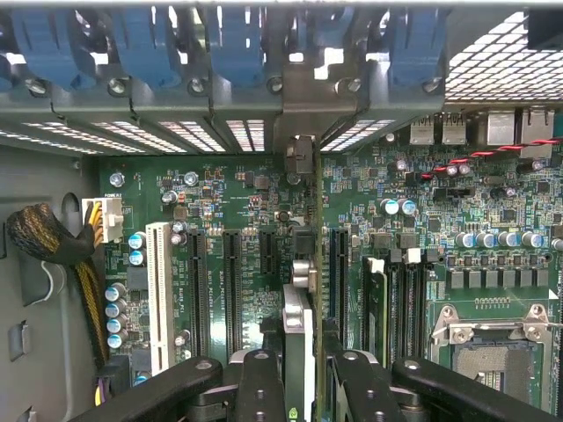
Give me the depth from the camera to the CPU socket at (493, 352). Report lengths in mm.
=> Roughly 208 mm.
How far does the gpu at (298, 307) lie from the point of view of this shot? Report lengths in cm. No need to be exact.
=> It's about 14 cm away.
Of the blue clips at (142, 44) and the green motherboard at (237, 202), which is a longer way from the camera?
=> The green motherboard sits farther back.
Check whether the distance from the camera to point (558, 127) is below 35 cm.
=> yes
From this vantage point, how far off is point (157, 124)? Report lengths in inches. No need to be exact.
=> About 4 in.
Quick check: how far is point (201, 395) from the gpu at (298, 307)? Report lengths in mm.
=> roughly 60 mm
